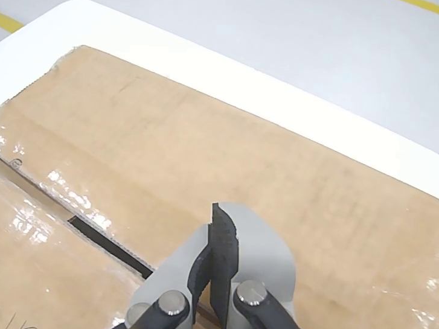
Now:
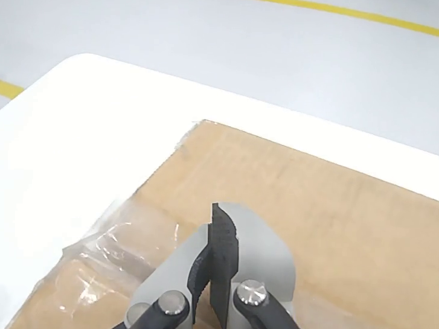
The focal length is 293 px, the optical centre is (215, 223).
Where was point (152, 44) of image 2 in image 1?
[178, 4]
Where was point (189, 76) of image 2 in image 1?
[209, 40]
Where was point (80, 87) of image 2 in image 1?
[69, 31]
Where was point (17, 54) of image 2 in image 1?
[45, 0]
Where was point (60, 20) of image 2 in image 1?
out of view
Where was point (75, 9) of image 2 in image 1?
out of view
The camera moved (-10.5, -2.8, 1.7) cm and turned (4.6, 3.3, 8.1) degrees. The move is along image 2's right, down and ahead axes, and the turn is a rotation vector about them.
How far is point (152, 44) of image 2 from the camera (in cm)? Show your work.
Same point in image 1: (178, 4)
Lens distortion: too large to triangulate
Depth by eye: about 166.3 cm
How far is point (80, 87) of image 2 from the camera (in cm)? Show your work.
Same point in image 1: (69, 31)
Lens distortion: too large to triangulate
Depth by eye: about 52.6 cm
